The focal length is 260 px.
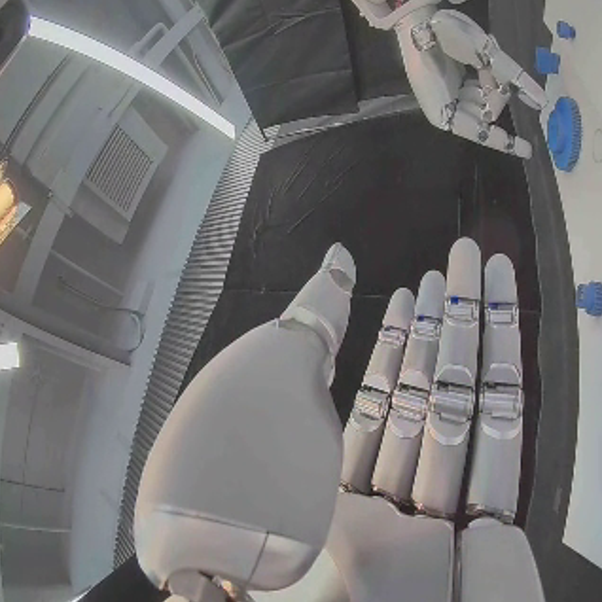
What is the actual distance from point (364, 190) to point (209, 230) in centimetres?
112.3

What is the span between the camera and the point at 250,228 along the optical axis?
1375 millimetres

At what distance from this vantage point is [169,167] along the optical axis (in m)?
2.072

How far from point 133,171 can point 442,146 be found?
7.266 ft

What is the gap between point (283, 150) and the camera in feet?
4.812

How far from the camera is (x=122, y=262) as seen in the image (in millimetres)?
1787

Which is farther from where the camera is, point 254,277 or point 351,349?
point 254,277

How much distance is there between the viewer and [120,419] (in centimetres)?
151.1

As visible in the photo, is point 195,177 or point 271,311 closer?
point 271,311

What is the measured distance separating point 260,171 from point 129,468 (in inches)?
68.24

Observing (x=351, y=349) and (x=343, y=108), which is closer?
(x=351, y=349)

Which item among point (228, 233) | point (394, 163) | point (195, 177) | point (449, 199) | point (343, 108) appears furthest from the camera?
point (195, 177)

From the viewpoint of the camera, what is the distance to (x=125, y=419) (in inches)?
58.47

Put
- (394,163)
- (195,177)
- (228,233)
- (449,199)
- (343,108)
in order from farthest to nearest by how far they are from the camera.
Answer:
(195,177)
(228,233)
(343,108)
(394,163)
(449,199)

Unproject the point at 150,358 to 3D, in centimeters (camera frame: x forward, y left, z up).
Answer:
(153.8, 100.4, -28.0)

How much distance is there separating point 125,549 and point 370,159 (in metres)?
2.196

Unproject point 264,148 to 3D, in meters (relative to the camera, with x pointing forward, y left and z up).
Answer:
(1.625, 0.249, 0.814)

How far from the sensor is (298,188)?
124.5 cm

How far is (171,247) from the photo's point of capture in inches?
75.01

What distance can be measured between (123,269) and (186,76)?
1520mm

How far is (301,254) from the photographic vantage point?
1076 millimetres

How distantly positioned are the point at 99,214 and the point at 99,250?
0.736 ft

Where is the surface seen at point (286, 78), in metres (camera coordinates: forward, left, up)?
(1.158, 0.083, 0.908)
